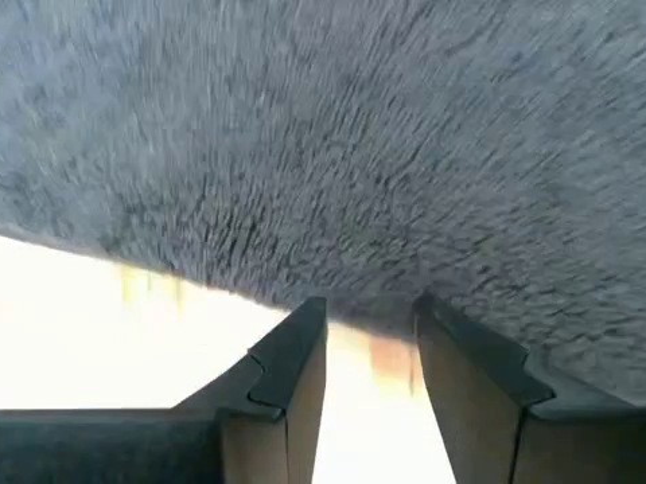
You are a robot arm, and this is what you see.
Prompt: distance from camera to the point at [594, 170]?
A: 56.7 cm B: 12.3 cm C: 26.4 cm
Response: B

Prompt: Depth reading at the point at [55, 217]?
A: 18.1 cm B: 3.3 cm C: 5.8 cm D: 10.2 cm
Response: A

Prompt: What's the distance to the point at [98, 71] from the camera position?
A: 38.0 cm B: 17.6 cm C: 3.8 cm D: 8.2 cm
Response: B

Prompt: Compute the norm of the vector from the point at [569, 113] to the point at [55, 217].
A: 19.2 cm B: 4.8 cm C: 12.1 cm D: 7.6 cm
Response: A

